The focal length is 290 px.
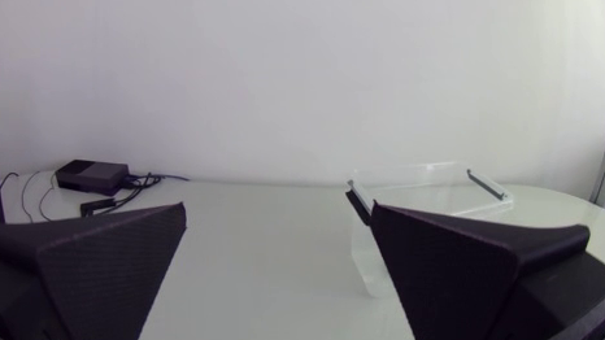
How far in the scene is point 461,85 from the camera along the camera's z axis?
0.745 metres

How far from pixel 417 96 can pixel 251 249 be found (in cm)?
58.7

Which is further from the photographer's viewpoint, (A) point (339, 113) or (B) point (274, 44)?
(A) point (339, 113)

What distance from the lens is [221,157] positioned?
2.727 feet

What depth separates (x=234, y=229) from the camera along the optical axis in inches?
25.37

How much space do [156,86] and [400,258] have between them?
2.742ft

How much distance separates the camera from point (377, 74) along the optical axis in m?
0.737

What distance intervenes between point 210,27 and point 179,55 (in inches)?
4.60

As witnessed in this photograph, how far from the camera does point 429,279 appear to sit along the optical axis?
0.071 meters

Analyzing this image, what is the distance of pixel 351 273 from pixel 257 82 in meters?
0.522

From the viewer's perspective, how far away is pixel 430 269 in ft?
0.233

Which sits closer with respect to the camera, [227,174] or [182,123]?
[182,123]

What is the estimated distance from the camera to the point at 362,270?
0.535 metres

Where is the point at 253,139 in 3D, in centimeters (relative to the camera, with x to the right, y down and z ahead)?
(-13.5, -8.4, 80.9)

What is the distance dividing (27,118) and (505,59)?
1725mm

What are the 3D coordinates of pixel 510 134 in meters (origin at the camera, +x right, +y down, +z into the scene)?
(0.707, -0.095, 0.809)

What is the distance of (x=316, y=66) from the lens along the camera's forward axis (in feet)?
2.393

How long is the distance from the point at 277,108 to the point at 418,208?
442 mm

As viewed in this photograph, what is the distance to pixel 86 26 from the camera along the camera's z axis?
25.65 inches

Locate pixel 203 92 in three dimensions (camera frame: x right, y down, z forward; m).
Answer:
(-0.272, -0.209, 0.753)

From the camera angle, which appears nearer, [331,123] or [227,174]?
[331,123]
